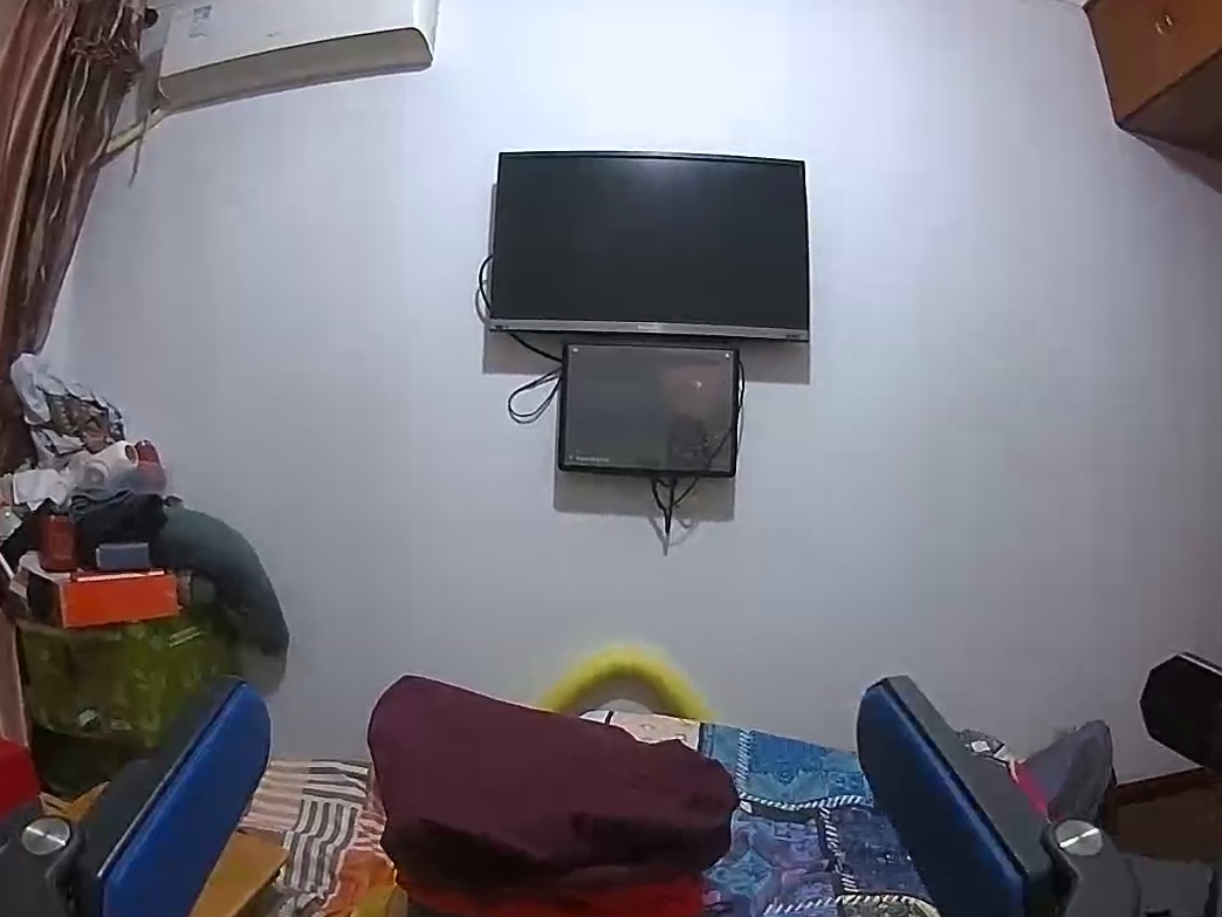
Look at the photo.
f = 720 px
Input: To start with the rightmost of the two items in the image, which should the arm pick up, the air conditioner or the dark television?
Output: The dark television
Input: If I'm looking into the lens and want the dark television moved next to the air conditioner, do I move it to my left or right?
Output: Right
